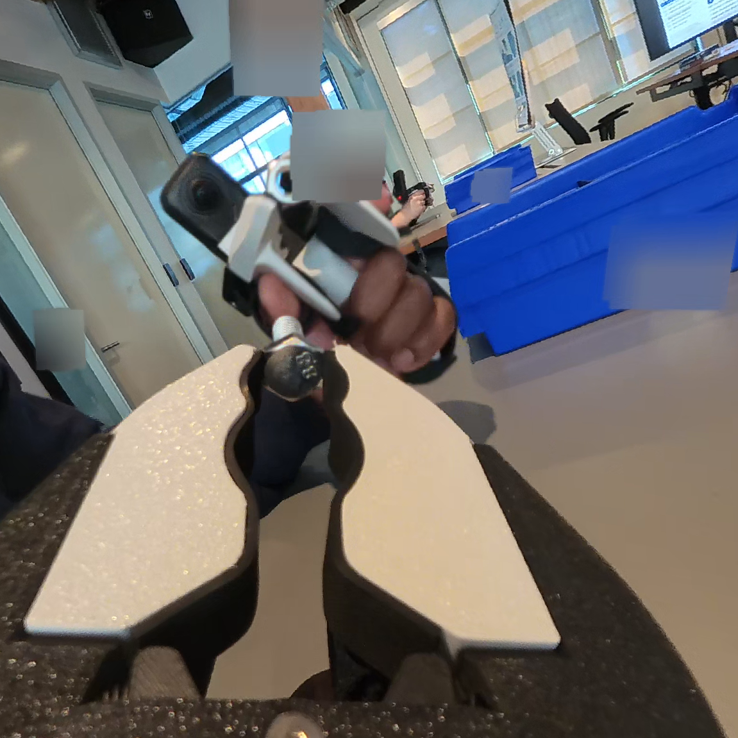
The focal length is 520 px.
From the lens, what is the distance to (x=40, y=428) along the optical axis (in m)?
0.38

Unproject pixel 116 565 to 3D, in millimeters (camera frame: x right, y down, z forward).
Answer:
(-35, 27, 65)

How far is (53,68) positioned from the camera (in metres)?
2.81

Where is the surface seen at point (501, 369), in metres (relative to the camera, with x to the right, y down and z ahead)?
(0.101, 0.001, 0.436)

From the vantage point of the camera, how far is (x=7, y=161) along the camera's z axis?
2.34 meters

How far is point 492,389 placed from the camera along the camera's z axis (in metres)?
0.41

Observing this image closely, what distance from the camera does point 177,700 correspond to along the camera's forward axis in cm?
5.0

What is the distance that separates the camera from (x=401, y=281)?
27.8cm

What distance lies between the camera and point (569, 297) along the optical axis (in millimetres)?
435

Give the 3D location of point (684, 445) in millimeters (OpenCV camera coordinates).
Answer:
(140, 36, 261)

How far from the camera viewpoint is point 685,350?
0.34m

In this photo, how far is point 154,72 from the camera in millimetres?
4070
